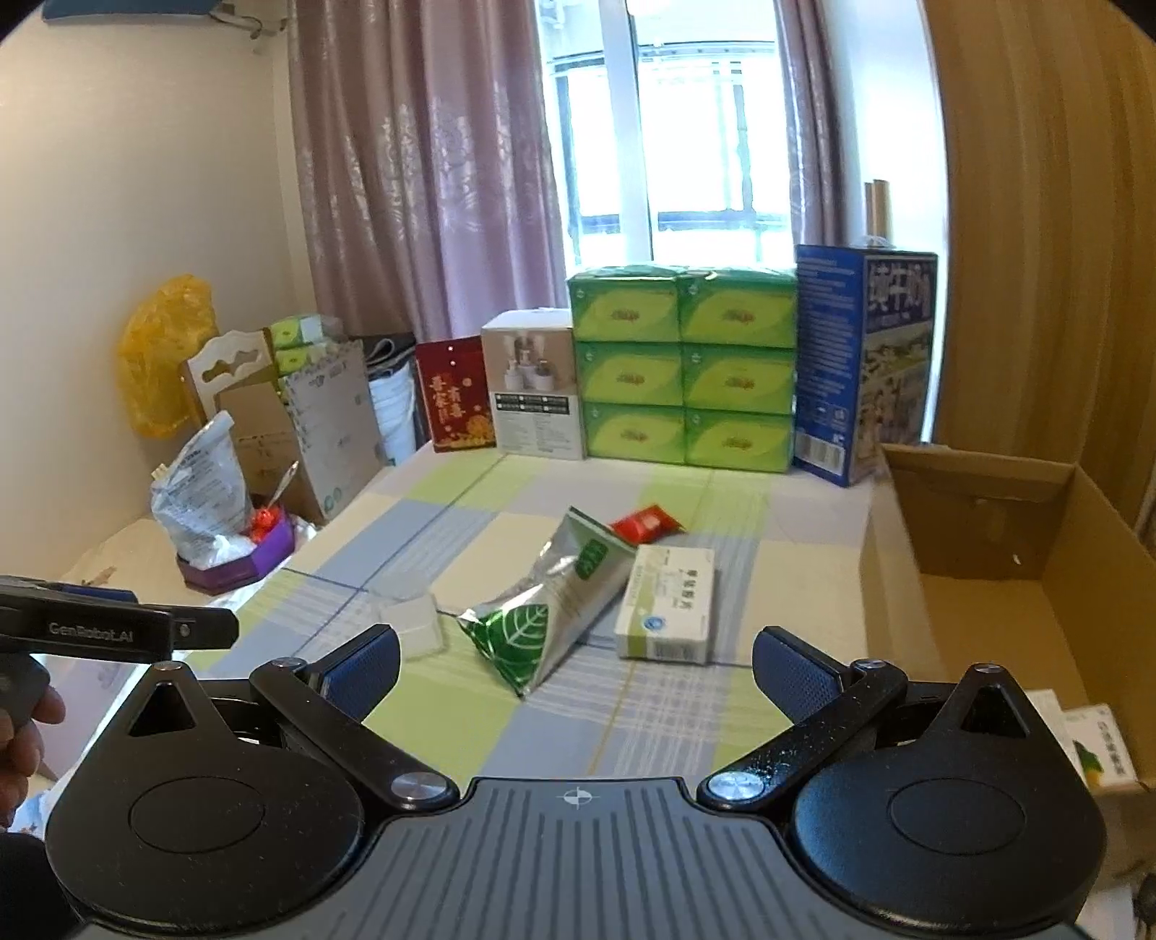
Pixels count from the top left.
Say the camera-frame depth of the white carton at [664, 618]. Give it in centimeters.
Around 41.2 centimeters.
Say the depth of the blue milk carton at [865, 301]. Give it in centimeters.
Around 49.2 centimeters.
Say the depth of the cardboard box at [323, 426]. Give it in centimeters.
Around 128.4 centimeters.
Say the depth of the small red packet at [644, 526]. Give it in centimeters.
Around 54.4 centimeters.
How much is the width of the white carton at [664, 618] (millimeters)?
It's about 71 millimeters across.
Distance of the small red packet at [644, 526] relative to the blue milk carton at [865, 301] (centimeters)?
Around 34.3 centimeters.
